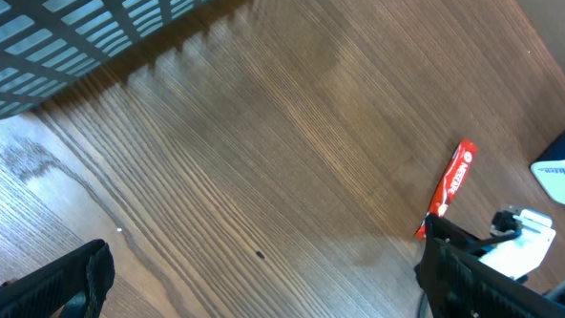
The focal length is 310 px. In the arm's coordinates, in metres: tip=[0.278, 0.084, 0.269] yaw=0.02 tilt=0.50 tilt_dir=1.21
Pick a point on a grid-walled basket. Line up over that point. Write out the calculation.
Grid-walled basket: at (50, 23)
Spot straight below the gripper: (219, 175)
Error right in the picture ≈ -0.109 m
Error up in the picture ≈ 0.105 m
Picture right, in the arm's axes = (cos(yaw), sin(yaw)) = (cos(0.02), sin(0.02)) = (1.000, 0.020)
Picture up, in the arm's axes = (-sin(yaw), cos(yaw)) = (-0.020, 1.000)
Move = error right × picture right + error up × picture up = -0.109 × (1.000, 0.020) + 0.105 × (-0.020, 1.000) = (-0.111, 0.103) m
Target = tip + move = (0.278, 0.084) + (-0.111, 0.103) = (0.167, 0.187) m
Distance to move = √((-0.111)² + 0.103²) = 0.151 m
Lined up before the move (within 0.02 m)? 0.151 ≥ 0.02, so no
